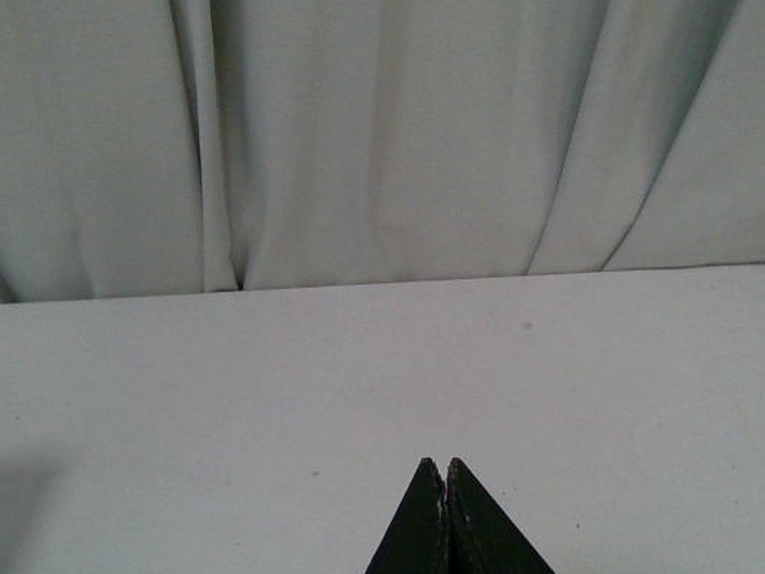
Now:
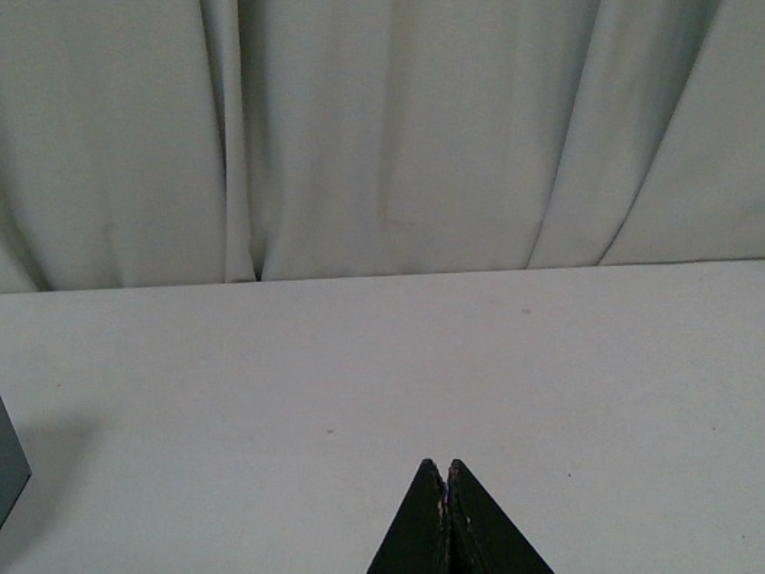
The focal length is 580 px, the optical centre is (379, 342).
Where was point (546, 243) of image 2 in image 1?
[548, 248]
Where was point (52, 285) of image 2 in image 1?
[17, 295]
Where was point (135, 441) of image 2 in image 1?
[100, 485]
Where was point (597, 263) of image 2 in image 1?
[601, 269]
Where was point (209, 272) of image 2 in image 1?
[186, 281]
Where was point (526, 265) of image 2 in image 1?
[526, 271]
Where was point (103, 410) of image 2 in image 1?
[66, 447]
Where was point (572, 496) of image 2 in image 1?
[582, 551]
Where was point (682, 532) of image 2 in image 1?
out of view
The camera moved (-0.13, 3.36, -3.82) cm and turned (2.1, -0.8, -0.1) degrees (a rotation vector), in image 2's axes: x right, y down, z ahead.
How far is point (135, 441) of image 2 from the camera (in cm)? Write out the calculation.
Same point in image 1: (100, 485)
Lens distortion: small
Corrected for the turn = (100, 485) rotated by (-2.1, 0.8, 0.1) degrees = (107, 506)
Shift in y = 506 − 441 = 65 px
Pixels from centre = 506 − 342 = 164 px
Depth = (focal length × move down − pixels from centre × move ahead) / shift = (580 × 3.36 − 164 × (-3.82)) / 65 = (1948.8 − (-626.48)) / 65 = 2575.28 / 65 = 39.6 cm
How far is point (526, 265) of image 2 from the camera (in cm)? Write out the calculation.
Same point in image 1: (526, 271)
Lens distortion: small
Corrected for the turn = (526, 271) rotated by (-2.1, 0.8, 0.1) degrees = (534, 293)
Shift in y = 293 − 265 = 28 px
Pixels from centre = 293 − 342 = -49 px
Depth = (focal length × move down − pixels from centre × move ahead) / shift = (580 × 3.36 − (-49) × (-3.82)) / 28 = (1948.8 − 187.18) / 28 = 1761.62 / 28 = 62.9 cm
